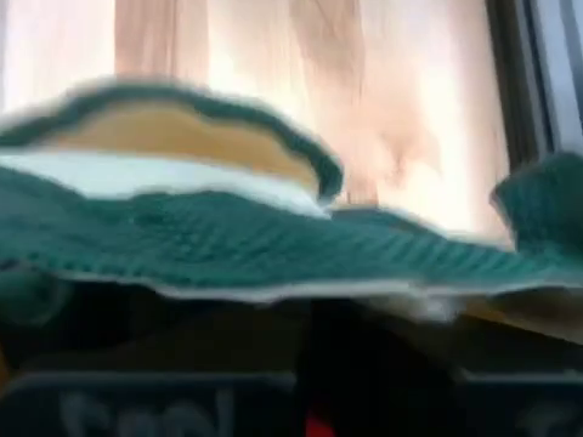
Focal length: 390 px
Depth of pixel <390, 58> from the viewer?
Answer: around 22.0 cm
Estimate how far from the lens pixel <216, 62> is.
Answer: around 18.8 cm
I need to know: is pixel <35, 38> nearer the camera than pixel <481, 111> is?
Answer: yes
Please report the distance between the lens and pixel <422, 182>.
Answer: around 20.9 cm
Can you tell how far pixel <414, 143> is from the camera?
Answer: around 21.3 cm
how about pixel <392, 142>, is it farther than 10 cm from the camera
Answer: yes
